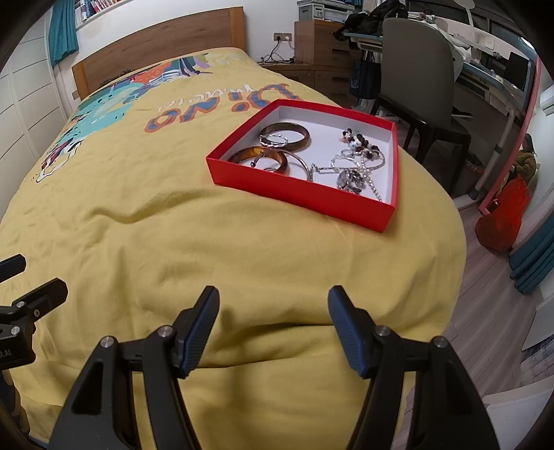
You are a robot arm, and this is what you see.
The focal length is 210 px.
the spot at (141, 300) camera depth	15 cm
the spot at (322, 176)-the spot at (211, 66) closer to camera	the spot at (322, 176)
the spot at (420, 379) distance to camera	5 cm
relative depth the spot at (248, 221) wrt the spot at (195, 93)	-33 cm
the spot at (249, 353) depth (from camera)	13 cm
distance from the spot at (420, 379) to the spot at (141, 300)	19 cm
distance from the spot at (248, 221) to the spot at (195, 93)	58 cm
